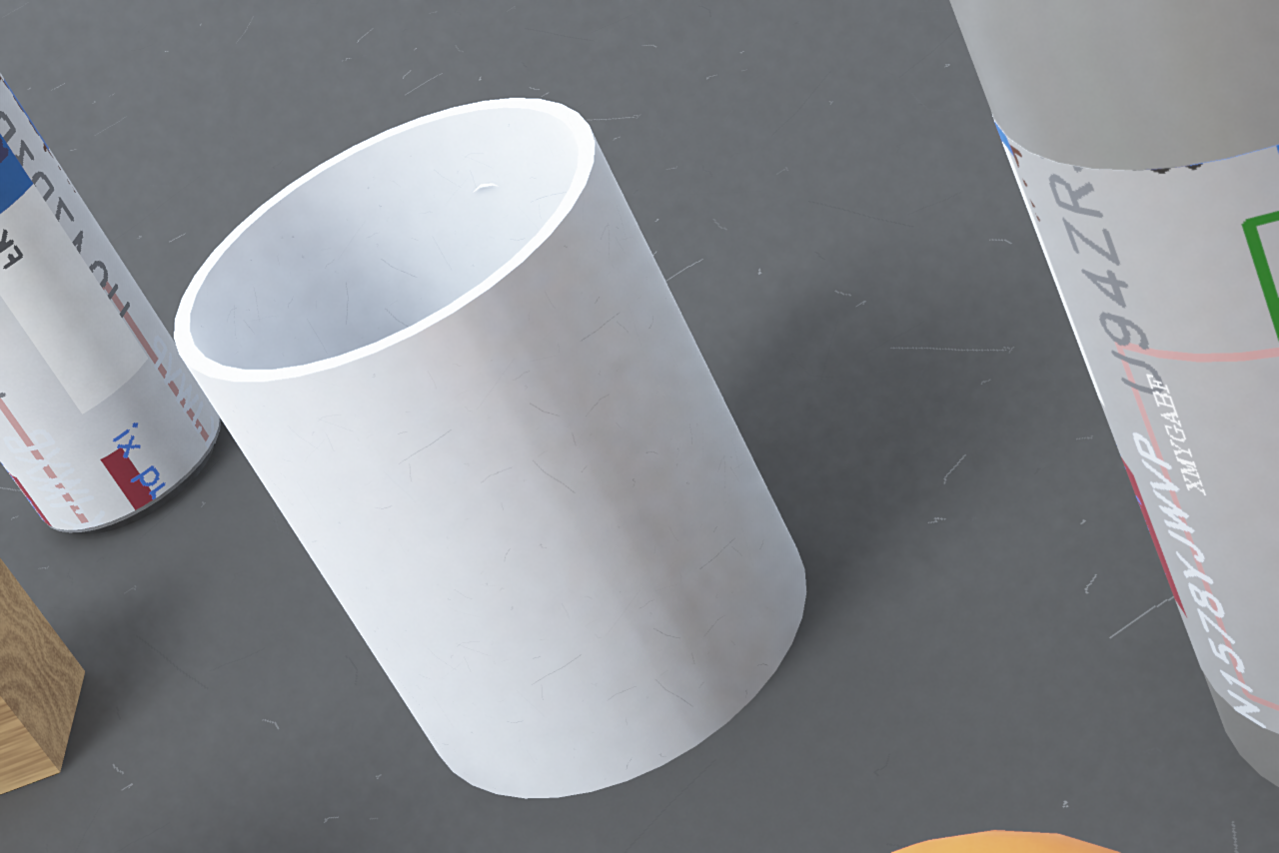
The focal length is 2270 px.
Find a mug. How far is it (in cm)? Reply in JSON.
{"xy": [501, 446], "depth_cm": 38.0}
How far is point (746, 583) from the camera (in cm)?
42.0
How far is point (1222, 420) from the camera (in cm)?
30.4
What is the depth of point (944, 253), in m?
0.52
